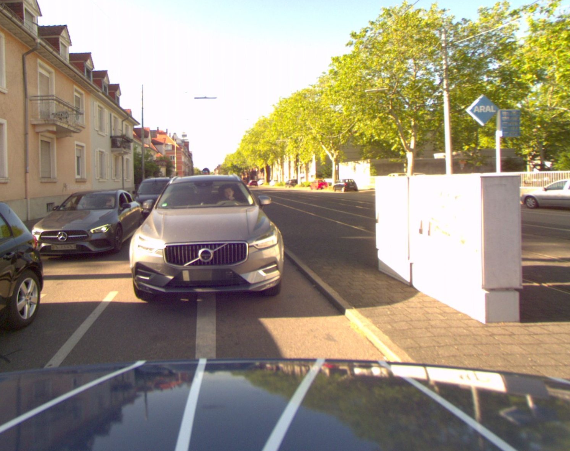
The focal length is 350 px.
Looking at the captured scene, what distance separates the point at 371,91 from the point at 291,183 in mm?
40376

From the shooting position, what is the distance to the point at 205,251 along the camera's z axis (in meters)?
3.73

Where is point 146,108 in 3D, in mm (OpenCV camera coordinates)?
(-14887, -12462, 34204)

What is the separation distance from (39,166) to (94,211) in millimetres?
7172

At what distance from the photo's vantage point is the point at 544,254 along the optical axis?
8.01 metres

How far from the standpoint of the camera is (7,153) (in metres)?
10.5

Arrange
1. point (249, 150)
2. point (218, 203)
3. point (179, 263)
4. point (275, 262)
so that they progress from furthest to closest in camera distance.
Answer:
point (249, 150), point (218, 203), point (275, 262), point (179, 263)

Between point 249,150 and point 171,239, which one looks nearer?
point 171,239

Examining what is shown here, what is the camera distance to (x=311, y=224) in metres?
12.1

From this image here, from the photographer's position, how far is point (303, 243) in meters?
8.77

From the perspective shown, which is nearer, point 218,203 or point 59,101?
point 218,203

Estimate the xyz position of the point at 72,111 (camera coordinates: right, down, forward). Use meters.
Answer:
(-9.77, -5.17, 13.92)

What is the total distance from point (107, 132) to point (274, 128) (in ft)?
129

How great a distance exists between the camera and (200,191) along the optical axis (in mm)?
5485

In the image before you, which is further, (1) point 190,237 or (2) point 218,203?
(2) point 218,203

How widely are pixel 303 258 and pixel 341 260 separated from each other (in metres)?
0.70

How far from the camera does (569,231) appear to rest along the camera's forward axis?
10.9 m

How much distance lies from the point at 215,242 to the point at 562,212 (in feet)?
63.3

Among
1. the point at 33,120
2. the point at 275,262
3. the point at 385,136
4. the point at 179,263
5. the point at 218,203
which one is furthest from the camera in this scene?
the point at 385,136

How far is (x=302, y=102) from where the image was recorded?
44215 mm

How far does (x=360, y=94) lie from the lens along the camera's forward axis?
28844mm

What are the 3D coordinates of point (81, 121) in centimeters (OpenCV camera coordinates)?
(-1199, -602, 1796)

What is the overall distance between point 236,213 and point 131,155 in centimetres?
2950
